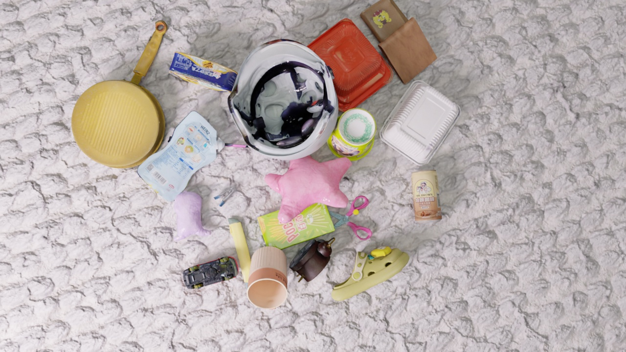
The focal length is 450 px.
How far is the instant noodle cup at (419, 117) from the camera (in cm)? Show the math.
Edge pixels: (441, 93), (400, 153)
True span ≈ 16.6 cm
Apparent span = √((441 − 400)² + (153 − 93)²) = 73 px
Depth = focal length × true span / apparent span = 450 × 16.6 / 73 = 102.3 cm
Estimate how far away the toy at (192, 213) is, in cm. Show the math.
Edge pixels: (184, 191), (184, 238)
True span ≈ 10.5 cm
Apparent span = 238 − 191 = 47 px
Depth = focal length × true span / apparent span = 450 × 10.5 / 47 = 100.5 cm
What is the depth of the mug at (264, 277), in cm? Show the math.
Edge pixels: (267, 246), (267, 308)
True span ≈ 13.3 cm
Apparent span = 308 − 246 = 62 px
Depth = focal length × true span / apparent span = 450 × 13.3 / 62 = 96.5 cm
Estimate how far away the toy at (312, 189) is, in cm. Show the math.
Edge pixels: (266, 184), (351, 162)
True span ≈ 19.2 cm
Apparent span = √((351 − 266)² + (184 − 162)²) = 88 px
Depth = focal length × true span / apparent span = 450 × 19.2 / 88 = 98.2 cm
